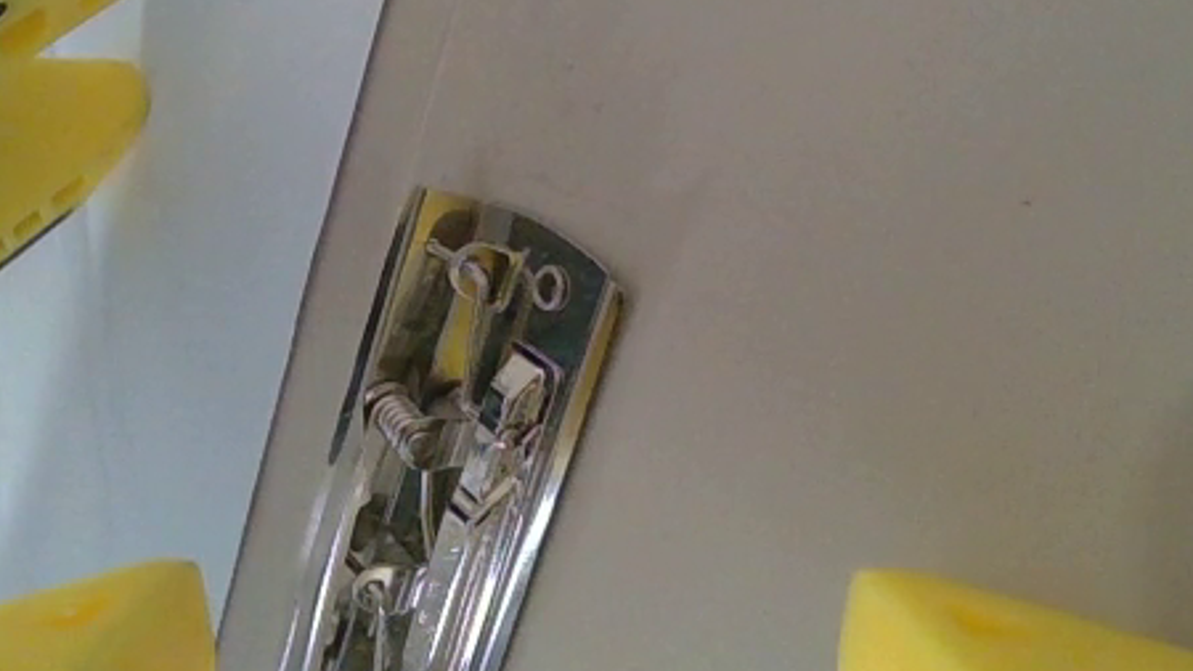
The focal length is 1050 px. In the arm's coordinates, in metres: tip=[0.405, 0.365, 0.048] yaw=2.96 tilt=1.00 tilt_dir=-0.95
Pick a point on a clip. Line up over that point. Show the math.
Clip: at (457, 555)
Where the gripper would land: (731, 585)
Offset right in the picture ≈ -0.046 m
Offset up in the picture ≈ -0.001 m
Picture right, in the arm's axes = (cos(yaw), sin(yaw)) = (cos(2.96), sin(2.96)) = (-0.984, 0.181)
Picture up, in the arm's axes = (-sin(yaw), cos(yaw)) = (-0.181, -0.984)
Move = offset right × picture right + offset up × picture up = -0.046 × (-0.984, 0.181) + (-0.001) × (-0.181, -0.984) = (0.045, -0.007) m
Target = tip + move = (0.405, 0.365) + (0.045, -0.007) = (0.450, 0.358) m
Length of the move = √(0.045² + (-0.007)²) = 0.046 m
Already lined up (within 0.02 m)? 0.046 ≥ 0.02, so no
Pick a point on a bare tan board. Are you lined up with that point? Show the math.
Bare tan board: at (947, 49)
Where the gripper would land: (731, 585)
Offset right in the picture ≈ 0.029 m
Offset up in the picture ≈ 0.052 m
Picture right, in the arm's axes = (cos(yaw), sin(yaw)) = (cos(2.96), sin(2.96)) = (-0.984, 0.181)
Picture up, in the arm's axes = (-sin(yaw), cos(yaw)) = (-0.181, -0.984)
Move = offset right × picture right + offset up × picture up = 0.029 × (-0.984, 0.181) + 0.052 × (-0.181, -0.984) = (-0.038, -0.046) m
Target = tip + move = (0.405, 0.365) + (-0.038, -0.046) = (0.367, 0.319) m
Length of the move = √((-0.038)² + (-0.046)²) = 0.060 m
Lined up (within 0.02 m)? 0.060 ≥ 0.02, so no
